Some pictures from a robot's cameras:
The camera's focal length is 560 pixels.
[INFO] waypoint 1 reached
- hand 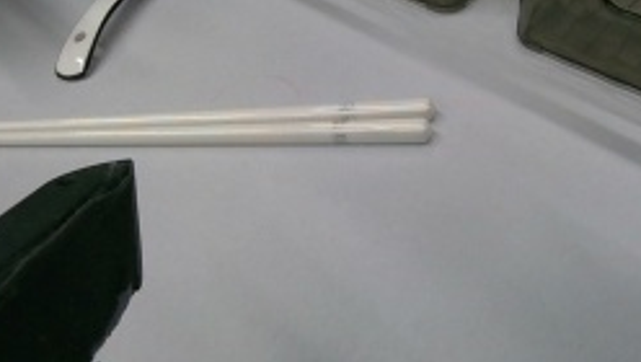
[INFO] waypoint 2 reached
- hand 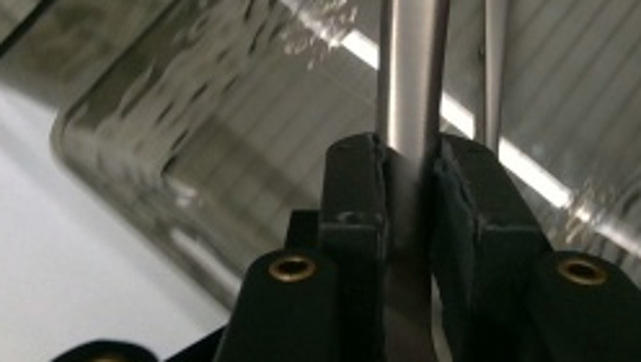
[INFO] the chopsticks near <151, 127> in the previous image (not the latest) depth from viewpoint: 23.3cm.
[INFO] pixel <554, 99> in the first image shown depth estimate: 20.4cm.
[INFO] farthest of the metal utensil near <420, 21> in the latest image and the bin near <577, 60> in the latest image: The bin.
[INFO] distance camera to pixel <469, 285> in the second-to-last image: 16.5cm.
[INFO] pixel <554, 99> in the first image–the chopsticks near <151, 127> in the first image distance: 16.0cm.
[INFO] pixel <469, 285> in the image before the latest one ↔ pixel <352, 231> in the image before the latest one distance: 4.1cm.
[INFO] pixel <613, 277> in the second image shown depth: 6.7cm.
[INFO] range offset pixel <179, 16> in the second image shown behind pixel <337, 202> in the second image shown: 9.1cm.
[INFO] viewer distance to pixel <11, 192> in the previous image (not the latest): 22.4cm.
